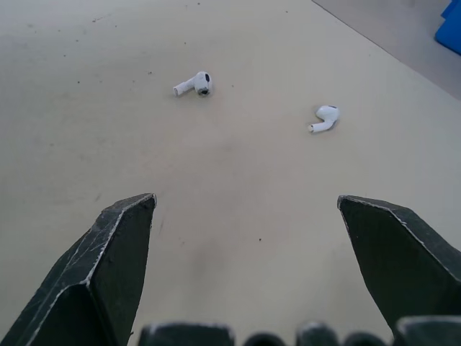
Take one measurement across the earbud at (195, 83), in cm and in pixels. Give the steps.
True size: about 2.2 cm
Edge pixels: (181, 83), (212, 84)
Apparent size = sqrt((212 - 181)^2 + (84 - 83)^2) = 31 px
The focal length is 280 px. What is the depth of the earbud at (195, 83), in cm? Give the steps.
Distance from the camera = focal length * true size / apparent size = 280 * 2.2 / 31 = 19.9 cm
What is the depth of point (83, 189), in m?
0.152
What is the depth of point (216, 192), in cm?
16.1
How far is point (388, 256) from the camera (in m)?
0.076
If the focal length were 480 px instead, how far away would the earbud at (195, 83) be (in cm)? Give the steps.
Distance from the camera = focal length * true size / apparent size = 480 * 2.2 / 31 = 34.1 cm
